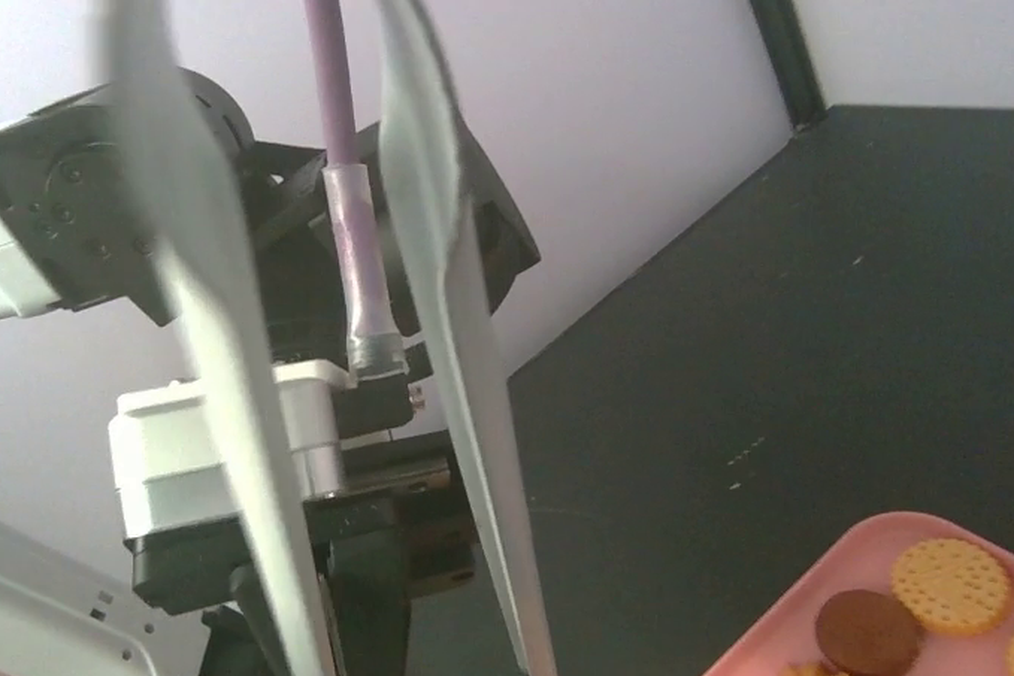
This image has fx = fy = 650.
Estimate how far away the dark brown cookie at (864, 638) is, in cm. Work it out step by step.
Real size ~ 4.4 cm
Edge pixels: (844, 671), (892, 597)
Size in the image = sqrt((892 - 844)**2 + (671 - 597)**2) = 88 px
Distance from the camera = focal length * real size / size in the image = 650 * 4.4 / 88 = 32.5 cm
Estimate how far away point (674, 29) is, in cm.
67.3
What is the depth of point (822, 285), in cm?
52.0
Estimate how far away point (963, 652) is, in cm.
29.8
